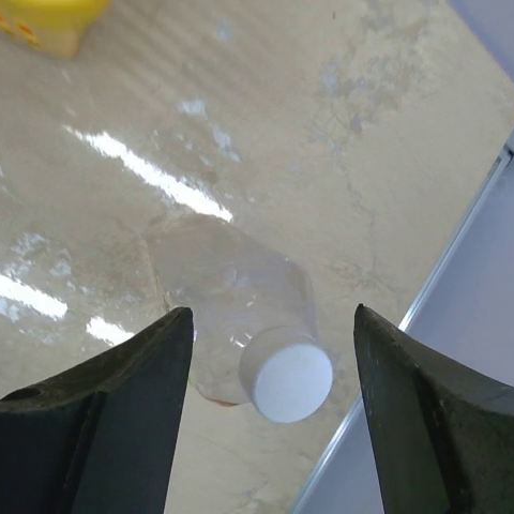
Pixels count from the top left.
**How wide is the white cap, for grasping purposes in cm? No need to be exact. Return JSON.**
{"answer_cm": 4}

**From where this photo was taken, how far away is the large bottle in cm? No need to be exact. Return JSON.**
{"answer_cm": 18}

